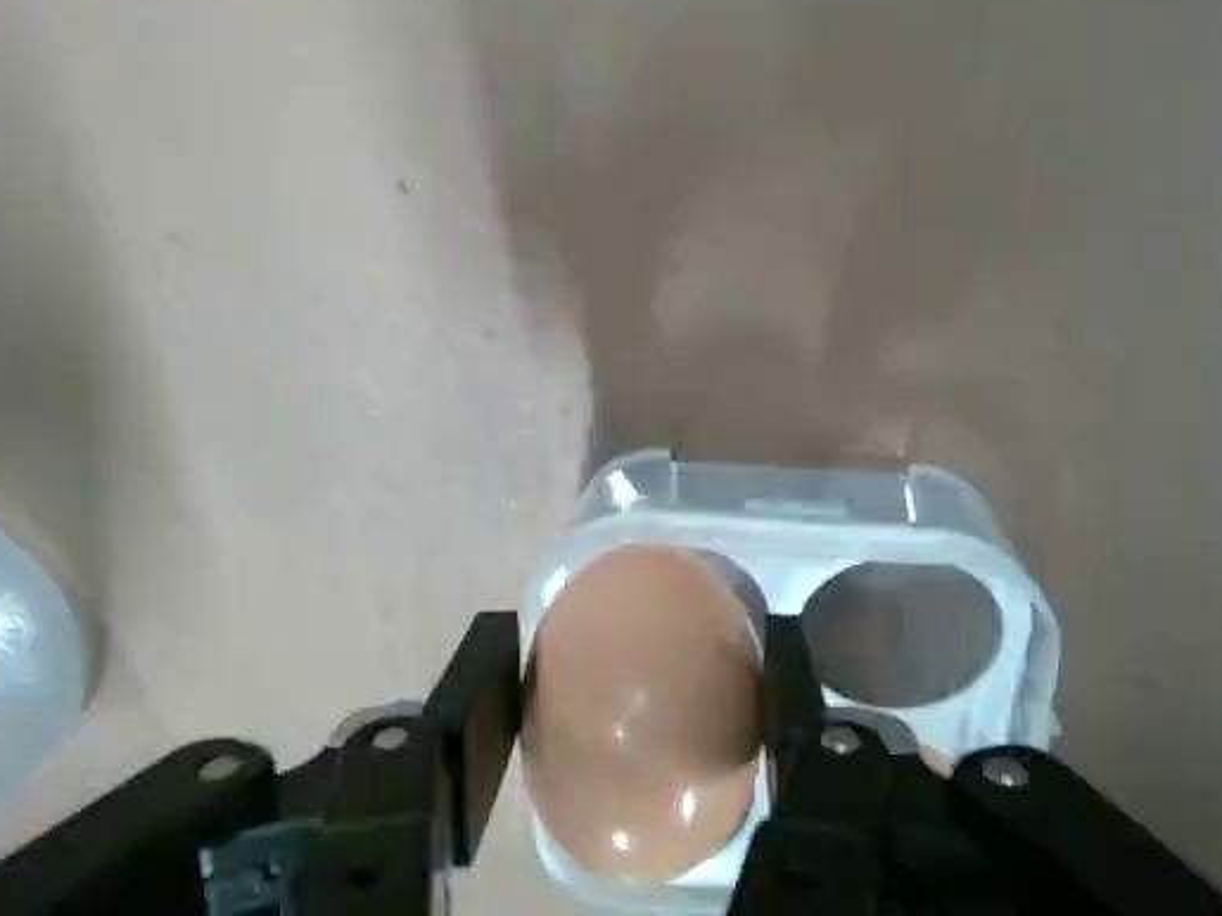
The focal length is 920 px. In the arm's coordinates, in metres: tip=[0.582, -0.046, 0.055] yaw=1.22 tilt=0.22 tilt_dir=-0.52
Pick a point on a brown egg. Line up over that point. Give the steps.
Brown egg: pixel (639, 660)
Going straight down, the gripper lands at: (643, 658)
Gap right in the picture ≈ 0.000 m
Gap up in the picture ≈ 0.011 m
Picture right, in the arm's axes = (cos(yaw), sin(yaw)) = (cos(1.22), sin(1.22)) = (0.344, 0.939)
Picture up, in the arm's axes = (-sin(yaw), cos(yaw)) = (-0.939, 0.344)
Move = gap right * picture right + gap up * picture up = 0.000 * (0.344, 0.939) + 0.011 * (-0.939, 0.344) = (-0.010, 0.004) m
Target = tip + move = (0.582, -0.046) + (-0.010, 0.004) = (0.572, -0.042) m
Distance to move = sqrt((-0.010)^2 + 0.004^2) = 0.011 m
Lined up before the move (within 0.02 m)? 0.011 < 0.02, so yes
